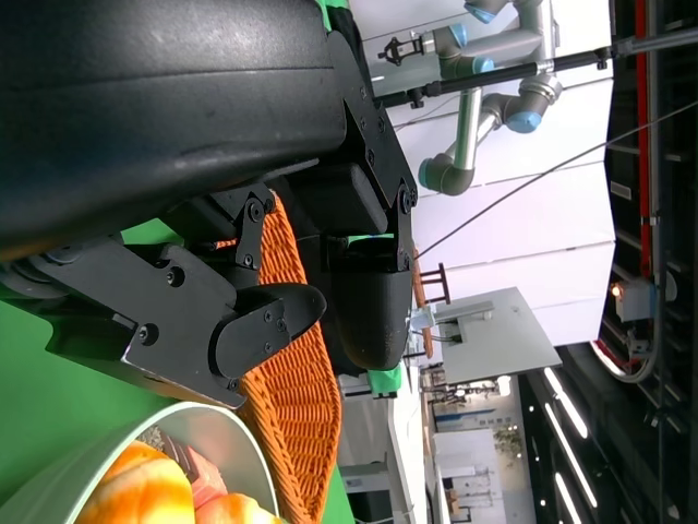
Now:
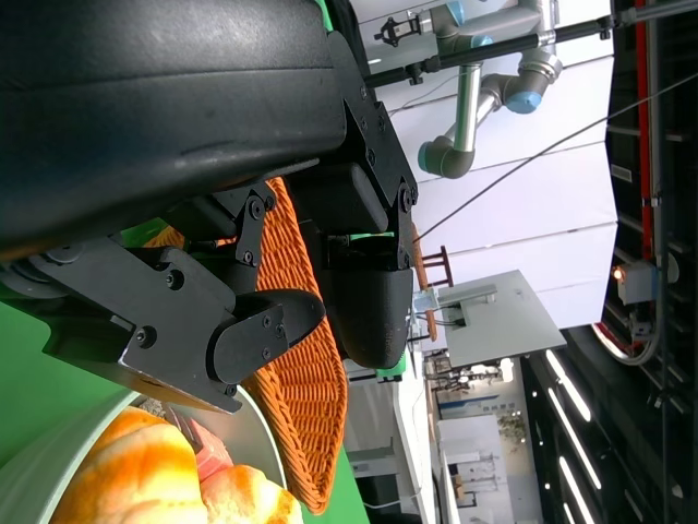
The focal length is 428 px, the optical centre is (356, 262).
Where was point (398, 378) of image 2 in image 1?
[393, 394]
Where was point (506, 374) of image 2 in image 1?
[503, 389]
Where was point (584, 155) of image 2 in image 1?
[583, 174]
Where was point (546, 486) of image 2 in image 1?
[542, 502]
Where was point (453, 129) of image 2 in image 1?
[453, 146]
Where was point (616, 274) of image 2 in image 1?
[614, 291]
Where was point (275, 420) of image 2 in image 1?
[269, 446]
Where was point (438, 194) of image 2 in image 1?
[438, 211]
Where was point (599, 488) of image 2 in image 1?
[595, 506]
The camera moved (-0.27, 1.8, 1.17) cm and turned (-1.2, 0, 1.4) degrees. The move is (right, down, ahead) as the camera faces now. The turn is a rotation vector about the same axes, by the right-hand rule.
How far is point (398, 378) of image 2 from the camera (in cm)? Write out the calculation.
Same point in image 1: (393, 394)
Lens distortion: small
Without the rotation = (393, 394) rotated by (1.2, 0, -1.4) degrees = (396, 383)
Parallax in y = 383 - 378 = 5 px, too small to triangulate
Depth by eye ≈ 102.1 cm
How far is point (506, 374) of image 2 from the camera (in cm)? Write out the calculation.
Same point in image 1: (503, 389)
Lens distortion: small
Without the rotation = (503, 389) rotated by (1.2, 0, -1.4) degrees = (505, 376)
Parallax in y = 376 - 374 = 2 px, too small to triangulate
Depth by eye ≈ 458.6 cm
